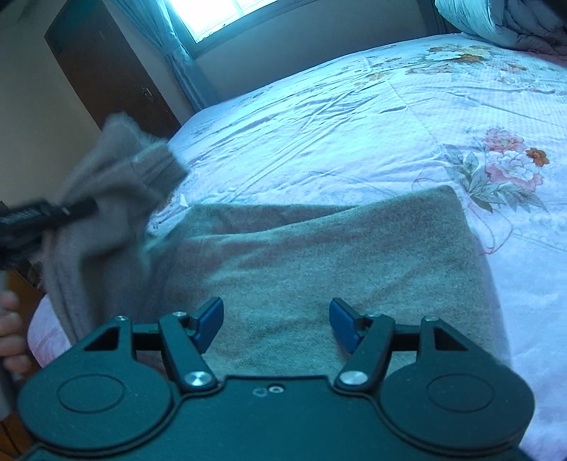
The pants at pixel column 319, row 255 lies at a distance from the bed at pixel column 319, row 124 of about 32.4 cm.
The bed at pixel column 319, row 124 lies at roughly 43.6 cm from the camera.
The pants at pixel column 319, row 255 appears at a camera distance of 20.2 cm.
